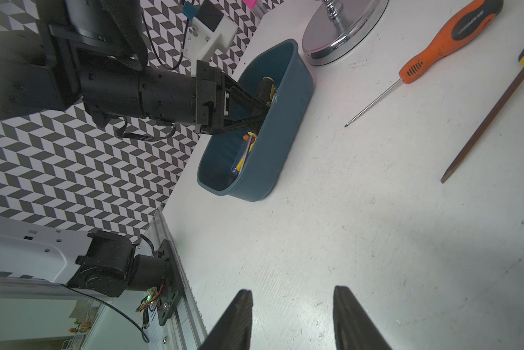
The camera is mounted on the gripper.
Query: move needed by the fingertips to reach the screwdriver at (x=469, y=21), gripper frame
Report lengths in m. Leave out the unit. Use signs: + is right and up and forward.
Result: (0.16, 0.13, 0.14)
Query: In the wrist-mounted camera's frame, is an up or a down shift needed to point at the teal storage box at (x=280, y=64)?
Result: up
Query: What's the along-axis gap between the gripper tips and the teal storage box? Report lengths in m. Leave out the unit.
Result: 0.33
